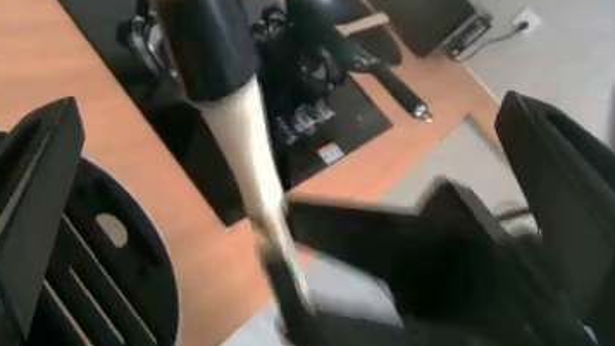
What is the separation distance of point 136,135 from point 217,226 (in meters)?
0.145

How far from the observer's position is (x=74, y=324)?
217mm

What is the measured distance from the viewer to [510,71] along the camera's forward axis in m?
1.913

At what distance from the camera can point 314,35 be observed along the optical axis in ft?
2.856

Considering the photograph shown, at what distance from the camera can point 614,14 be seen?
1.752 meters

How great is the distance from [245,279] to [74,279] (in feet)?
1.425

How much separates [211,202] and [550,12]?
1.555m

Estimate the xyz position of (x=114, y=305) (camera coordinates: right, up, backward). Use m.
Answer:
(-0.082, -0.057, -0.234)

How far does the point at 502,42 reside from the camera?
1.893 meters

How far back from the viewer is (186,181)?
664 millimetres

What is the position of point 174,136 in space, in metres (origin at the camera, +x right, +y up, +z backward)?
(-0.168, 0.047, -0.695)

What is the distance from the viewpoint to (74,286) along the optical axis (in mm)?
225

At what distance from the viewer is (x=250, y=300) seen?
2.091 ft

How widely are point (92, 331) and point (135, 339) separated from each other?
0.066ft

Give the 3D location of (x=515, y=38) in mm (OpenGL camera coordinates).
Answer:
(686, 447, -1876)

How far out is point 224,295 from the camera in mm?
608
